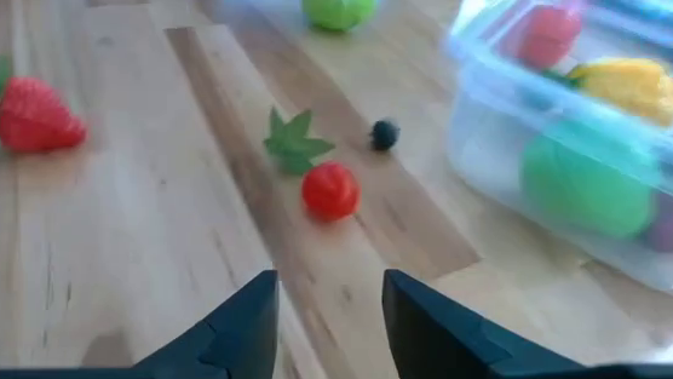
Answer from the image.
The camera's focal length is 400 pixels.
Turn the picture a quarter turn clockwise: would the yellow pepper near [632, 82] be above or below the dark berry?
Below
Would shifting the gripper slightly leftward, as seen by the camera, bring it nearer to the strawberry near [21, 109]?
Yes
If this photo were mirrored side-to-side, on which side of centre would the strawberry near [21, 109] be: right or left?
Right
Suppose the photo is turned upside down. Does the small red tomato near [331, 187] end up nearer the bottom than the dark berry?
No
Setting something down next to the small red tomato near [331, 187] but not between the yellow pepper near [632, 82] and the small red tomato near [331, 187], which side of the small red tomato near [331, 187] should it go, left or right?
Left
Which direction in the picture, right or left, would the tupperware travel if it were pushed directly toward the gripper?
Left
